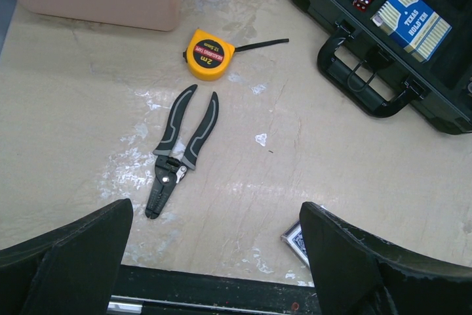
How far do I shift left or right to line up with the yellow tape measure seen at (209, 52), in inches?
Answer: 0.7 inches left.
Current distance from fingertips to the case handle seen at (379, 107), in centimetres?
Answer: 33.7 centimetres.
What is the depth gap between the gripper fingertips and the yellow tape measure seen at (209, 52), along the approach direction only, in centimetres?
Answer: 26.4 centimetres.
